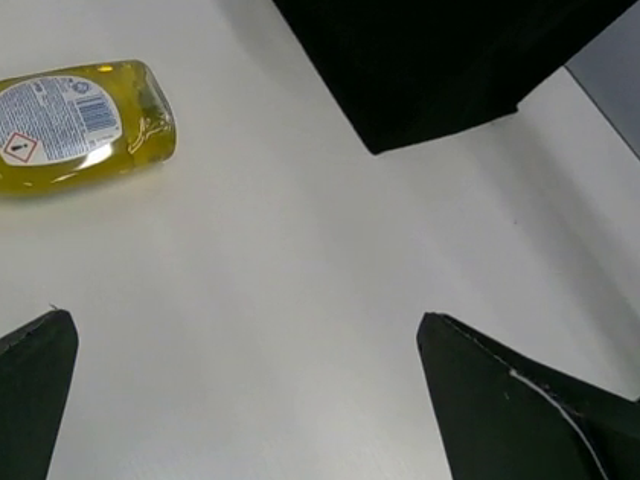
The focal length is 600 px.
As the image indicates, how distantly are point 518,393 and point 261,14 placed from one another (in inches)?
21.69

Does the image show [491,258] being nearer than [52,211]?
No

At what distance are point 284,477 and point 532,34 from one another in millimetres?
382

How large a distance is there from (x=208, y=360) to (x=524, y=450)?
1.055 feet

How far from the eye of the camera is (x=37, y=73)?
406mm

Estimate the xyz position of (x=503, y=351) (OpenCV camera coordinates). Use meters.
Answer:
(0.036, 0.022, 0.120)

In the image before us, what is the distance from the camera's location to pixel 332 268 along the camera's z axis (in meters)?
0.476

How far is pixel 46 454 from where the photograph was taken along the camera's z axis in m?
0.123

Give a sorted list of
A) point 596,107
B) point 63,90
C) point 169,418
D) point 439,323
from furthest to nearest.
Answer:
point 596,107, point 63,90, point 169,418, point 439,323

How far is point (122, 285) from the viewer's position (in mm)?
397

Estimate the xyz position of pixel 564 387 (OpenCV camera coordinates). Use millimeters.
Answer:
(40, 24, 100)

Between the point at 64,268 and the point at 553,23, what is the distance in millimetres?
414

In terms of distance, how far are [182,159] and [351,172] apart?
152 mm

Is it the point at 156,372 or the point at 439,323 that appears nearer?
the point at 439,323

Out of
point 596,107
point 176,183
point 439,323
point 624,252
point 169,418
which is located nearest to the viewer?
point 439,323

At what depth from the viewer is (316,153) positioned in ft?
1.731

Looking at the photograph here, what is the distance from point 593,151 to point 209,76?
443 mm

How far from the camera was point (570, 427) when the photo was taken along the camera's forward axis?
0.085 metres

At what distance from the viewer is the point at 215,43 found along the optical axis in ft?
1.776

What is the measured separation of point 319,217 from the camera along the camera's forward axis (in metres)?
0.494

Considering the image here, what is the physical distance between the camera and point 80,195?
41.5 centimetres

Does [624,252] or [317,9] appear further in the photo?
[624,252]

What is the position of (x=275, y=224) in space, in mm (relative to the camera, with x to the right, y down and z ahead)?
(-37, -12, 473)
